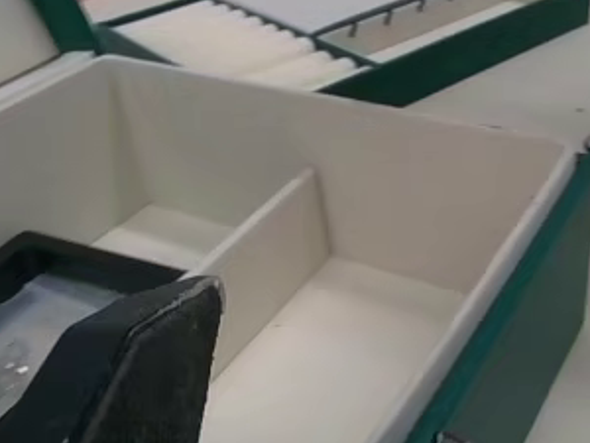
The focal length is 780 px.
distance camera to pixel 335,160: 0.240 m
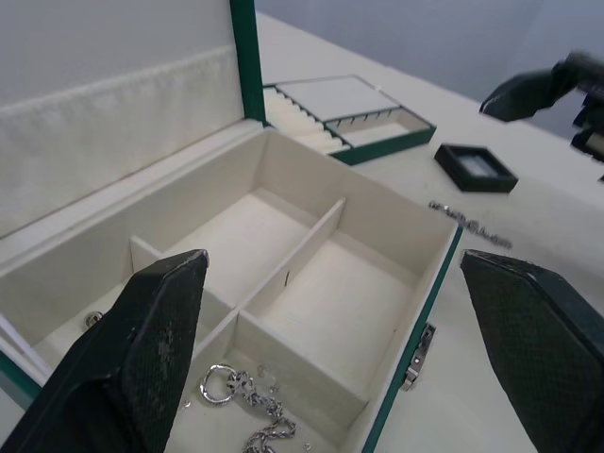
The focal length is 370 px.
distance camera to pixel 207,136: 0.270 m
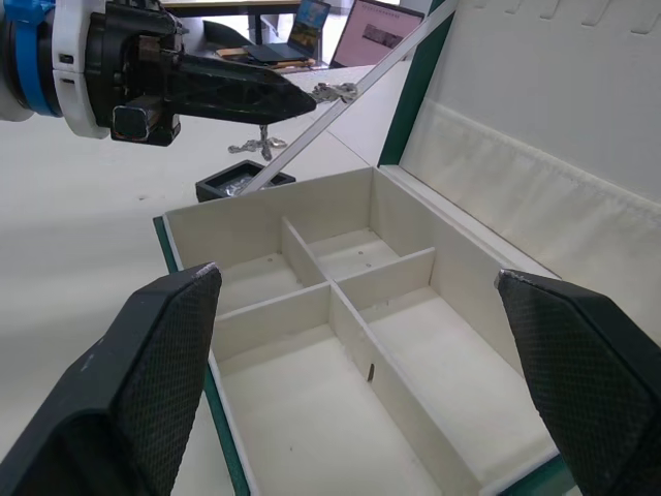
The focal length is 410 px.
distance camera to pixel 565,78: 0.214 m
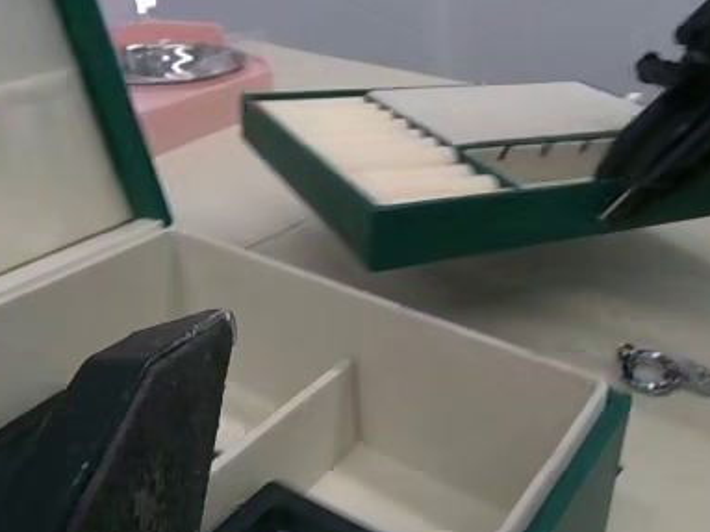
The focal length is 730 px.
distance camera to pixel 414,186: 0.289 m
